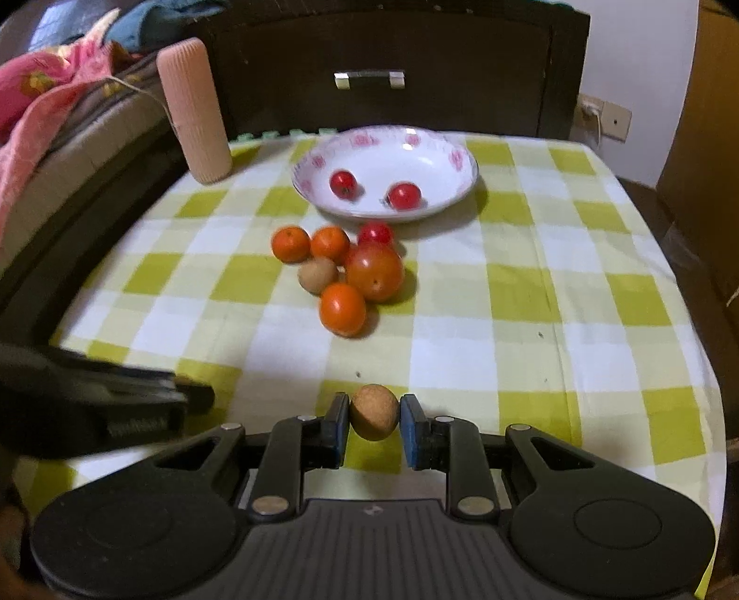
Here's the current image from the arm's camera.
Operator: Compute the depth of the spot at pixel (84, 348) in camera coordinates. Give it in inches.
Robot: 9.3 inches
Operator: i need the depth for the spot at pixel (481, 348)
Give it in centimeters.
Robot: 22.3 centimeters
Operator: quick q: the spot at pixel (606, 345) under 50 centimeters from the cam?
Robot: Yes
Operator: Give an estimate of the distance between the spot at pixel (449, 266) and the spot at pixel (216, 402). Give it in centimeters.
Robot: 19.9 centimeters
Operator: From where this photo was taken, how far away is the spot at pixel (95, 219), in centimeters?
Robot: 30.8 centimeters
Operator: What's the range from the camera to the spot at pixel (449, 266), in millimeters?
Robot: 273 millimeters
